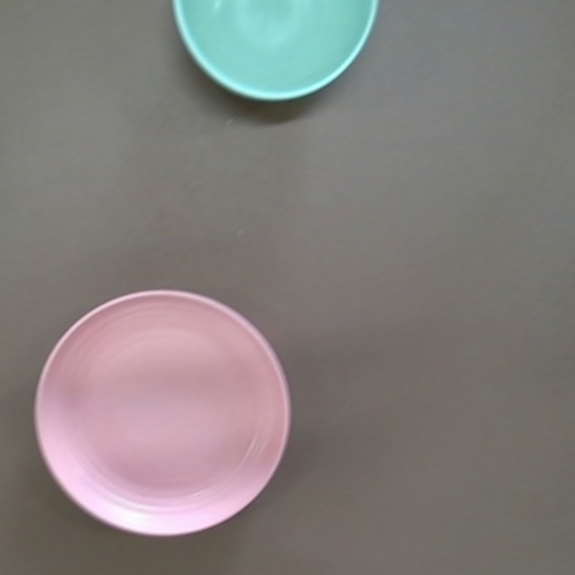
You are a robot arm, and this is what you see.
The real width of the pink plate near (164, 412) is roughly 199 millimetres.
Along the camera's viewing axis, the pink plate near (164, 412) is 526 millimetres out.
